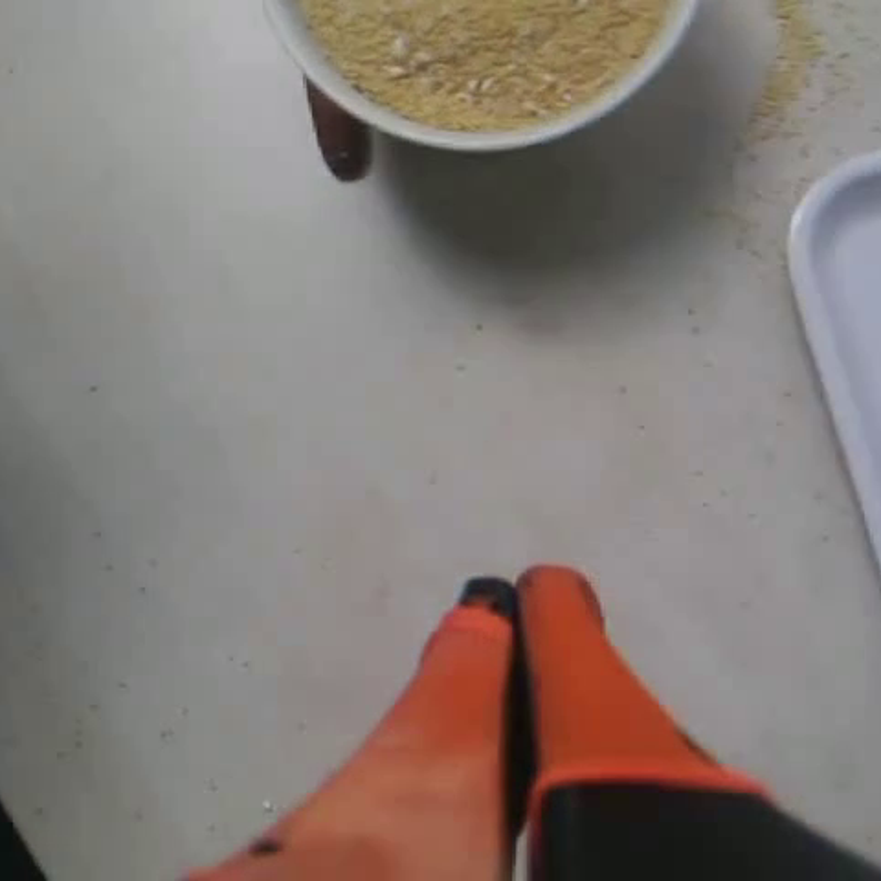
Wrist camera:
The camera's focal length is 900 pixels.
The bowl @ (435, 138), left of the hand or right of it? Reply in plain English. Relative to my fingers, the bowl @ (435, 138) is on my left.
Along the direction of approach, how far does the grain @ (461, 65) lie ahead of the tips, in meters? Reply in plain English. The axial distance from the jaws to the grain @ (461, 65) is 0.170 meters.
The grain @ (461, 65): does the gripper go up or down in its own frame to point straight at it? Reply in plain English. In the gripper's own frame, the vertical direction toward the grain @ (461, 65) is up.
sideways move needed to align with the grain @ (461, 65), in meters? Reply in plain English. The lateral shift required before the jaws line up with the grain @ (461, 65) is 0.013 meters left.
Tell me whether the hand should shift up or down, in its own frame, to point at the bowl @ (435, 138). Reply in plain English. To aim directly at the bowl @ (435, 138), the end effector must shift, in its own frame, up.
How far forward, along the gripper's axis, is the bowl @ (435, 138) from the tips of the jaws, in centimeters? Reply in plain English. The bowl @ (435, 138) lies ahead of the gripper tips, along the gripper axis, by 14.9 centimeters.
